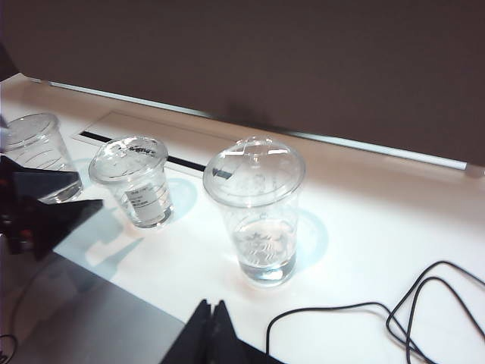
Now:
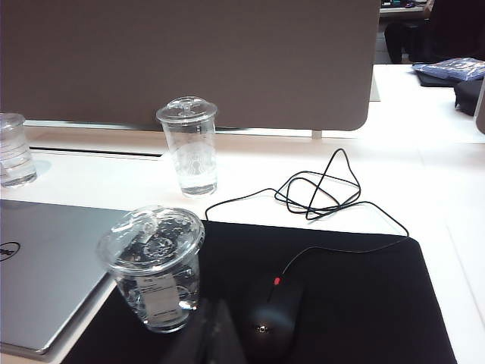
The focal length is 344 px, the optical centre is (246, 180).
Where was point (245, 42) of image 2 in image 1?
[374, 17]
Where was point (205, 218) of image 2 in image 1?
[265, 346]
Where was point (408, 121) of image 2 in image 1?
out of view
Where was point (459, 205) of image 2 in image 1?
out of view
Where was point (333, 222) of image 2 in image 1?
out of view
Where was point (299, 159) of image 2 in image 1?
[438, 226]
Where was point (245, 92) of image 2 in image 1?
[362, 95]
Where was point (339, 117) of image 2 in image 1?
out of view
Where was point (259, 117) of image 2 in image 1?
[379, 133]
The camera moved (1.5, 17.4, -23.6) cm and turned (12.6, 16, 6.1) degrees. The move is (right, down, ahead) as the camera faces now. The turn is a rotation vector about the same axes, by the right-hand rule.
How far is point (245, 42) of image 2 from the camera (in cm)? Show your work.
In image 1: (374, 17)
Lens distortion: small
With the camera's turn undone = (374, 17) rotated by (-12.6, -16, -6.1) degrees = (255, 102)
Disparity in y = 102 - 42 = 60 px
Pixels from centre = 102 - 180 = -78 px
Depth = (focal length × move down - pixels from centre × move ahead) / disparity = (344 × 17.4 - (-78) × (-23.6)) / 60 = (5985.6 - 1840.8) / 60 = 4144.8 / 60 = 69.1 cm
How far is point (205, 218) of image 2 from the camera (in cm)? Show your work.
In image 1: (265, 346)
Lens distortion: small
With the camera's turn undone = (265, 346) rotated by (-12.6, -16, -6.1) degrees = (188, 459)
Disparity in y = 459 - 218 = 241 px
Pixels from centre = 459 - 180 = 279 px
Depth = (focal length × move down - pixels from centre × move ahead) / disparity = (344 × 17.4 - 279 × (-23.6)) / 241 = (5985.6 - (-6584.4)) / 241 = 12570 / 241 = 52.2 cm
